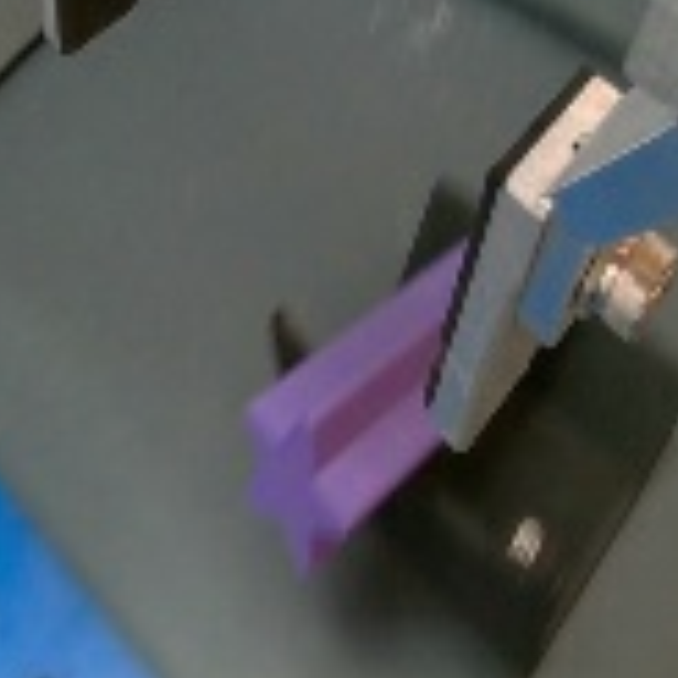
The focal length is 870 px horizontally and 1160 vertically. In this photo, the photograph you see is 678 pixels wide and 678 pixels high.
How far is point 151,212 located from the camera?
1.438ft

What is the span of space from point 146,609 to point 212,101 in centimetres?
21.6

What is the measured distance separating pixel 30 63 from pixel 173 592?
26.8 cm

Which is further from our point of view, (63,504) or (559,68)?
(559,68)

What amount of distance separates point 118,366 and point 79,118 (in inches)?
5.10

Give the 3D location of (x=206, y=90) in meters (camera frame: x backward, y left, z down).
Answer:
(-0.471, 0.073, -0.102)

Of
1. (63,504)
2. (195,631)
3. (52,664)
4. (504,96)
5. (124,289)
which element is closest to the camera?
(52,664)

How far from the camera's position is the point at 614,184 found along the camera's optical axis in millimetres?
103

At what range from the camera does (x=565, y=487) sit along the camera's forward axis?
0.359 m

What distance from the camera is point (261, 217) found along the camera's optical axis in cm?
43.2

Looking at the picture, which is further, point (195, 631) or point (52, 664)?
point (195, 631)

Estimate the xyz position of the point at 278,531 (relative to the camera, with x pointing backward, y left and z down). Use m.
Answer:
(-0.363, 0.026, 0.061)

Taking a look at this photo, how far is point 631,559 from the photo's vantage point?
0.354 meters

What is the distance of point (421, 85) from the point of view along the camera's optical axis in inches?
18.23

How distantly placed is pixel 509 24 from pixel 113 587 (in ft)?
0.984

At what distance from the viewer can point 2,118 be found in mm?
472

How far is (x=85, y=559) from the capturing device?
361 mm

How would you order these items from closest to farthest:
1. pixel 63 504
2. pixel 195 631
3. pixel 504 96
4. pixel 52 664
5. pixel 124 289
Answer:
1. pixel 52 664
2. pixel 195 631
3. pixel 63 504
4. pixel 124 289
5. pixel 504 96

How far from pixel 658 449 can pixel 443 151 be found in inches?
6.02

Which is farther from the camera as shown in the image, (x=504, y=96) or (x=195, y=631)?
(x=504, y=96)

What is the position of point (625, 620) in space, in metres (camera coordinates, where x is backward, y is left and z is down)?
(-0.344, -0.107, 0.080)

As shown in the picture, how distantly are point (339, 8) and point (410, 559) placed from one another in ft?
0.821

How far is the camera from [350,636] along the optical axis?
1.130ft
